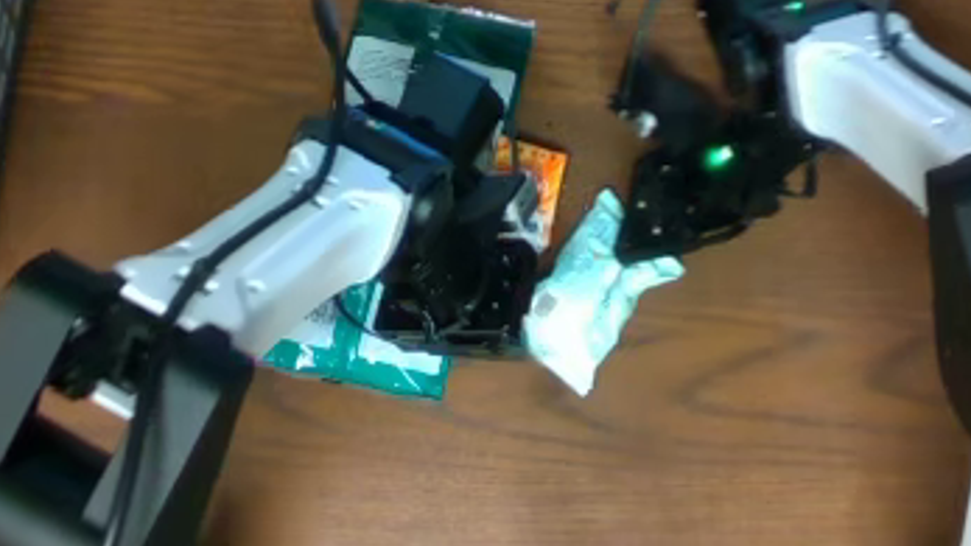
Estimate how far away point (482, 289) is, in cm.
78.2
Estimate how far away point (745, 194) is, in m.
0.820
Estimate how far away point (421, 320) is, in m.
0.800
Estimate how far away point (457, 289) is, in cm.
76.5
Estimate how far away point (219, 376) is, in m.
0.454
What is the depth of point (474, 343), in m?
0.797
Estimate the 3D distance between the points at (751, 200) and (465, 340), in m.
0.205
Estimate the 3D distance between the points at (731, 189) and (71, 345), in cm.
45.5
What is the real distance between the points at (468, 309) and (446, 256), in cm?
4.7
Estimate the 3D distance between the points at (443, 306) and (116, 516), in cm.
33.6
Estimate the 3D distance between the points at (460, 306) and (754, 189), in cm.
20.3
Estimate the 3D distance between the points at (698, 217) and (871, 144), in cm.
20.2
